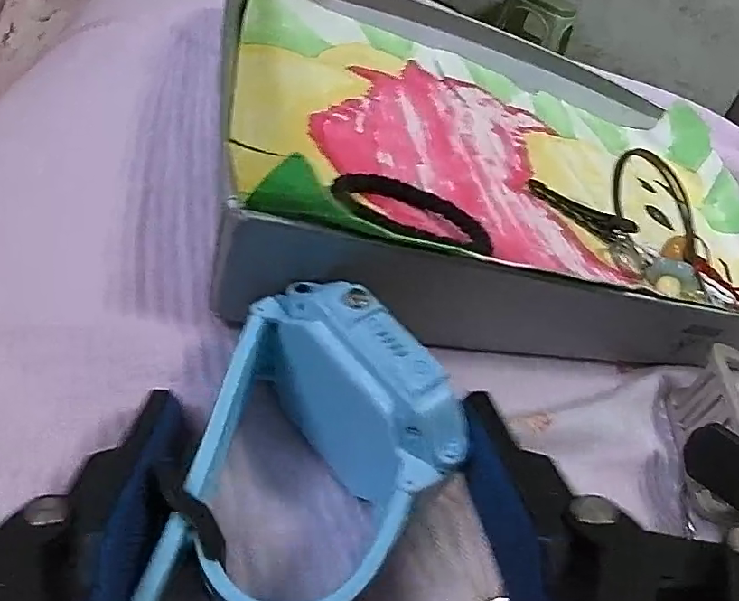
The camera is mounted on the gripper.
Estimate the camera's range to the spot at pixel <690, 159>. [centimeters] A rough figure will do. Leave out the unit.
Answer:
37
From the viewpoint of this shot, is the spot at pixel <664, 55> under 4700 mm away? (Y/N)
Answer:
Y.
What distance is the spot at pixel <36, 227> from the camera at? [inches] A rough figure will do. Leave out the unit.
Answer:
6
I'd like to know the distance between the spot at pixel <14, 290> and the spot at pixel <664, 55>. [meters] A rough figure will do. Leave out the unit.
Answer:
2.65
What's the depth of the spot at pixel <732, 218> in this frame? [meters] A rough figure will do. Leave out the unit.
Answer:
0.33
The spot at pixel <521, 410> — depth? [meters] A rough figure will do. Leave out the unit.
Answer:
0.15
